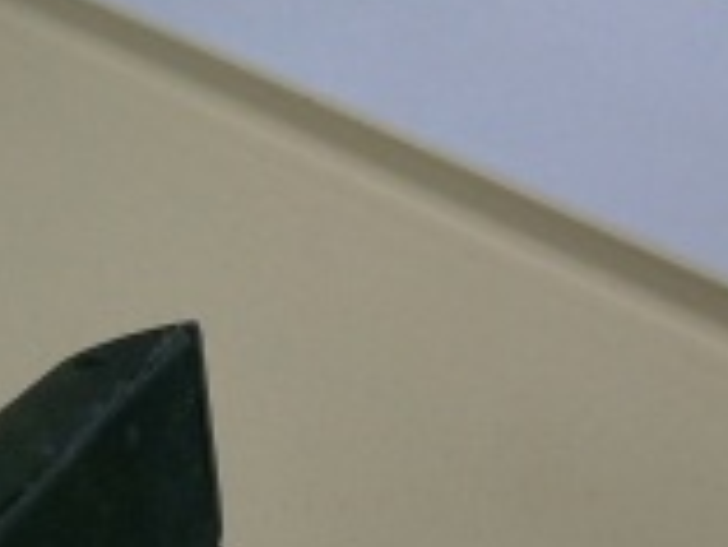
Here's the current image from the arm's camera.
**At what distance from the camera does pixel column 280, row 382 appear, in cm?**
Estimated at 20.6 cm.

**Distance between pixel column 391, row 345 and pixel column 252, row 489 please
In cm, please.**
I'd say 4.6 cm.

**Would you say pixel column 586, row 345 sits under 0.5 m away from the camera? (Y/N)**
Y

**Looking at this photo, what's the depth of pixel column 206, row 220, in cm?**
About 24.7 cm.

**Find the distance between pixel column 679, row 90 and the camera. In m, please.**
Maybe 0.316 m.

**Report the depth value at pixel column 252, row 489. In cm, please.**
Approximately 18.5 cm.

